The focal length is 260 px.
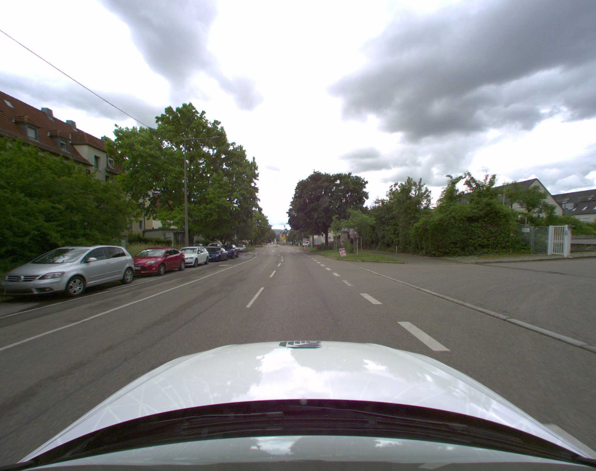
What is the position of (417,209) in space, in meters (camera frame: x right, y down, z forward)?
(10.78, -2.29, 23.26)

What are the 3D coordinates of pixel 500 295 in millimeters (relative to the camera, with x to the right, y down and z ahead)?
(5575, 1623, 6997)

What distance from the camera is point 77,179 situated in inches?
497

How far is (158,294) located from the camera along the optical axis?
8182 mm

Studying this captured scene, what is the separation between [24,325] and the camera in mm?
5022

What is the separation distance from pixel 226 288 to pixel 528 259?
58.1 ft

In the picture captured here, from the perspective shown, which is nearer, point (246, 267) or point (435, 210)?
point (246, 267)

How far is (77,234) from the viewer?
12420 mm

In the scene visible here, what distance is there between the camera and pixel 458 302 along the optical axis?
6.34 m

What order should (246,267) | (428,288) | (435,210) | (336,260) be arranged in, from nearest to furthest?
(428,288) < (246,267) < (435,210) < (336,260)

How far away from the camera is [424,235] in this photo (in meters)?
20.9

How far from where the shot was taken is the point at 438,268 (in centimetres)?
1427

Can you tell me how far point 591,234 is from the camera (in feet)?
131

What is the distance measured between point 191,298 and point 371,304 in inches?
203

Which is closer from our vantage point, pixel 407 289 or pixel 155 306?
pixel 155 306

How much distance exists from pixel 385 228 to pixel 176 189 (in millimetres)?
23973

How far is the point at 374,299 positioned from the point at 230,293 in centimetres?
468

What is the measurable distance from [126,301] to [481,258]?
2018cm

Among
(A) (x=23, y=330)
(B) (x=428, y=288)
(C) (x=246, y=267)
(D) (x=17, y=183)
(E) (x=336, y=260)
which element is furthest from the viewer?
(E) (x=336, y=260)

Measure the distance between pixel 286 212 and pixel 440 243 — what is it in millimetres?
29305

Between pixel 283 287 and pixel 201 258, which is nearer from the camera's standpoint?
pixel 283 287

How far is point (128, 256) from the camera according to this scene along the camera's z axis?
34.8 ft

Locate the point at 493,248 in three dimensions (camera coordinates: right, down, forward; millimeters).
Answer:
(14578, 949, 19083)
